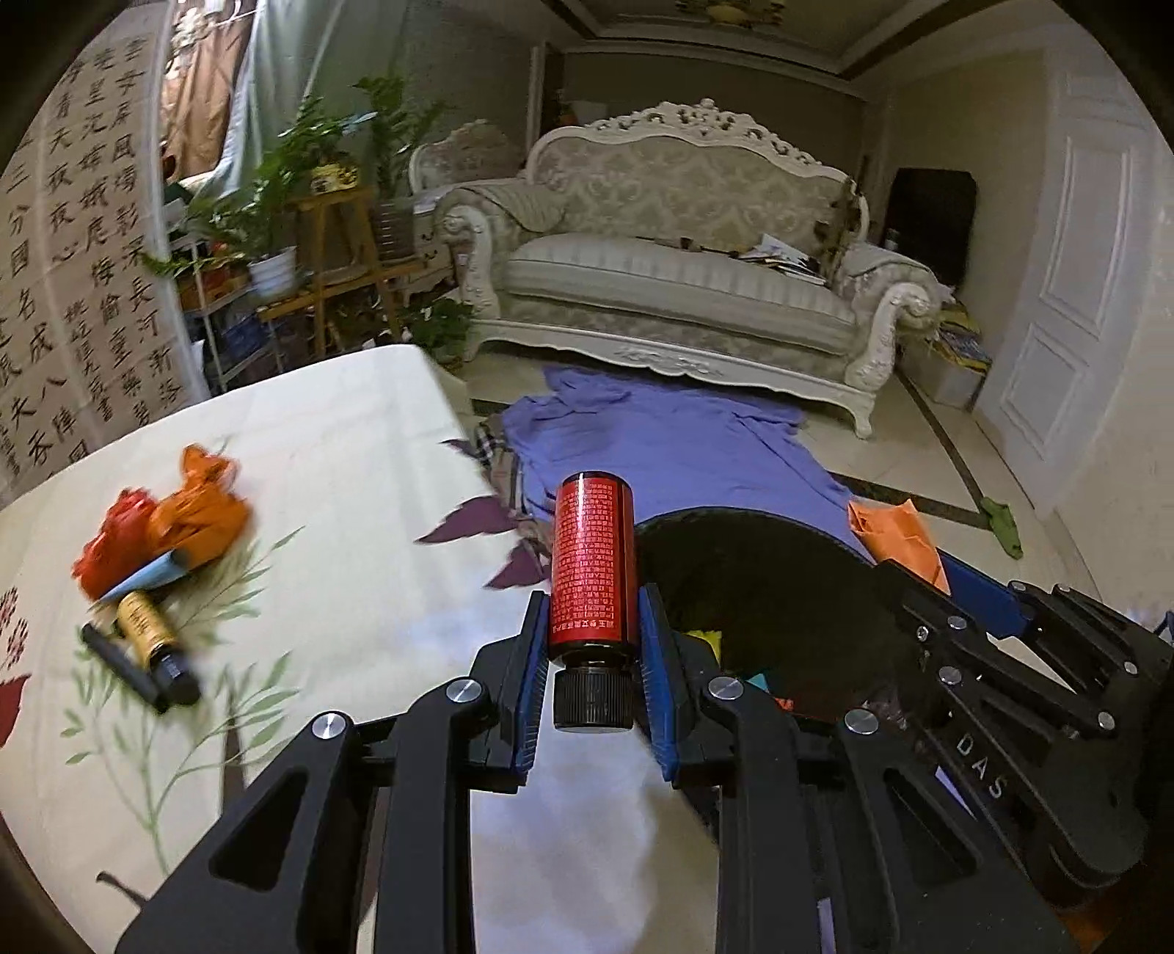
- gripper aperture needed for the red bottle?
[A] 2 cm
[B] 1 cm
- A
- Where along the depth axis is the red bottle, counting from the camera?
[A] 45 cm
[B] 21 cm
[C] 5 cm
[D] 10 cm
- D
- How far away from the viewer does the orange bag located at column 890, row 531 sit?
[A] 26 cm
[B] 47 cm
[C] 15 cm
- C
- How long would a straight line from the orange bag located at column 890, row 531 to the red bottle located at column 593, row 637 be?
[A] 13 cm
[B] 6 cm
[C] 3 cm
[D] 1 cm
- A
